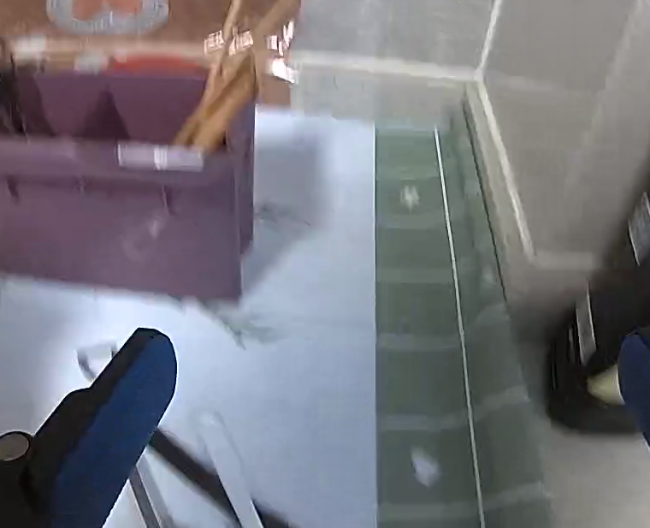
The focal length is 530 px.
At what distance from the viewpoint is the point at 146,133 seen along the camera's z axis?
0.974 feet

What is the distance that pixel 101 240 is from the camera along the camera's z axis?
0.869 feet

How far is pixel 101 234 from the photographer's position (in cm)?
26.1

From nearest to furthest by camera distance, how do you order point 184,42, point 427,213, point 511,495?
point 511,495 < point 427,213 < point 184,42

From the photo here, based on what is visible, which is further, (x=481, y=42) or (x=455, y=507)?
(x=481, y=42)

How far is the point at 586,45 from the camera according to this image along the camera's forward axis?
207mm

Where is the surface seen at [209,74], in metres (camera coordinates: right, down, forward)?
(-0.068, -0.104, 0.278)

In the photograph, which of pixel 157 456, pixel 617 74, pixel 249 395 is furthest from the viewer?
pixel 249 395

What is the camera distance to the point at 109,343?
0.914 ft

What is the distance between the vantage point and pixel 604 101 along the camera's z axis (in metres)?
0.193

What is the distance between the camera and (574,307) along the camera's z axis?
258mm

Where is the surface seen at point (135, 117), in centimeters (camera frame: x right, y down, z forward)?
(-11.5, -8.2, 29.1)

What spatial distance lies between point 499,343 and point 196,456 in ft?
0.529

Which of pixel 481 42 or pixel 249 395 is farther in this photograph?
pixel 481 42

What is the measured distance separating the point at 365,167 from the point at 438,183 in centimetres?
5.6

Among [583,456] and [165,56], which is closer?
[583,456]

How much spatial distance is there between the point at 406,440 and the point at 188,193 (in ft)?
0.521

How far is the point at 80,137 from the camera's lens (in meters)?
0.298

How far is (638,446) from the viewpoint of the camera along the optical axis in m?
0.246

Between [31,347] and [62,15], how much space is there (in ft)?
0.922

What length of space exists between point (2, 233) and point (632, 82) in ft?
1.093

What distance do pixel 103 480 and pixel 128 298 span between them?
233 mm

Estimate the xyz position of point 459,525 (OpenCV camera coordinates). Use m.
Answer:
(0.058, 0.125, 0.221)
